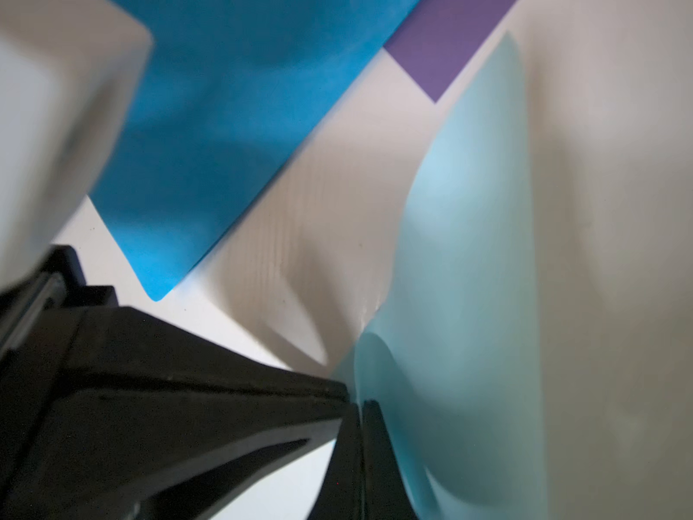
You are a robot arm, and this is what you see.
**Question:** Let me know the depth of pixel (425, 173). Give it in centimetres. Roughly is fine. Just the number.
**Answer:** 8

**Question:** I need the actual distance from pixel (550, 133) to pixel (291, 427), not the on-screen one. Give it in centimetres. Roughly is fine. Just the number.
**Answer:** 10

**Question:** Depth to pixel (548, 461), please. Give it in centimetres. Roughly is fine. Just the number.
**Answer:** 7

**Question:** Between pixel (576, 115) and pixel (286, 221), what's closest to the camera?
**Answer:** pixel (576, 115)

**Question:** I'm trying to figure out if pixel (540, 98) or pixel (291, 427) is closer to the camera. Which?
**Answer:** pixel (540, 98)

